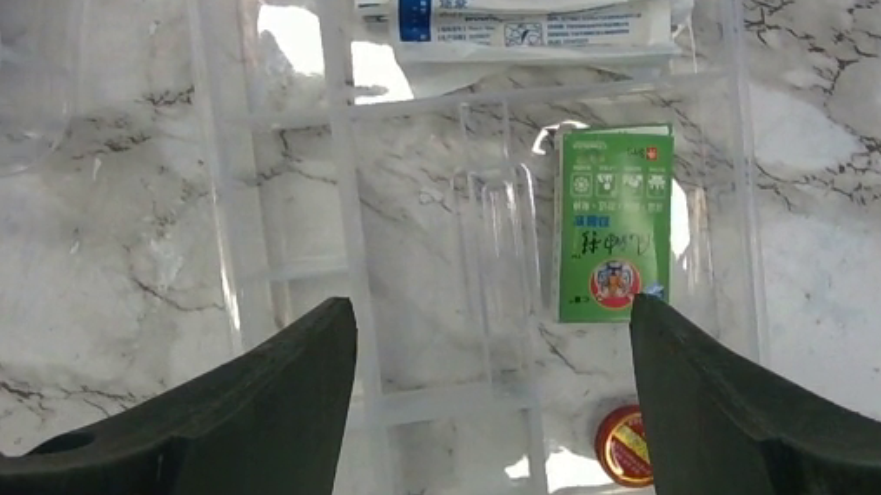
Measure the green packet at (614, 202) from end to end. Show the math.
Actual span ≈ 5.6 cm
Edge pixels: (614, 129), (614, 320)
Apparent span = 320 - 129 = 191 px
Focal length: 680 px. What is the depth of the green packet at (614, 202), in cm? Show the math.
Distance = focal length × actual span / apparent span = 680 × 5.6 / 191 = 19.9 cm
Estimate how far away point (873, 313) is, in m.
0.234
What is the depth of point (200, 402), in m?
0.088
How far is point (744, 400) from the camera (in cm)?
8.5
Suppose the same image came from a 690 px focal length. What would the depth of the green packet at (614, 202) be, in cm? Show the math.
Distance = focal length × actual span / apparent span = 690 × 5.6 / 191 = 20.2 cm
